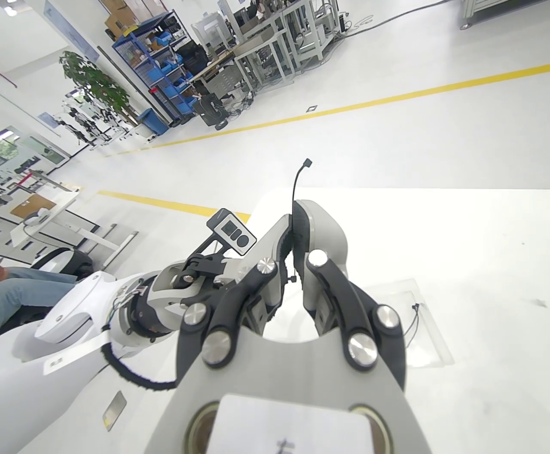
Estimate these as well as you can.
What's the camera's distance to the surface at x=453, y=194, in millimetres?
Roughly 357 millimetres.
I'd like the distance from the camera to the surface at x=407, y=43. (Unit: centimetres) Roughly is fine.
Roughly 245 centimetres.
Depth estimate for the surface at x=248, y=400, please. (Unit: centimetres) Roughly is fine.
Roughly 5 centimetres.
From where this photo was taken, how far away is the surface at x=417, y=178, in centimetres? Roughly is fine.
Roughly 124 centimetres.
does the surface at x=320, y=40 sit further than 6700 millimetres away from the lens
No.
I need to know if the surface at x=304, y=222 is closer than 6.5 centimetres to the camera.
No.
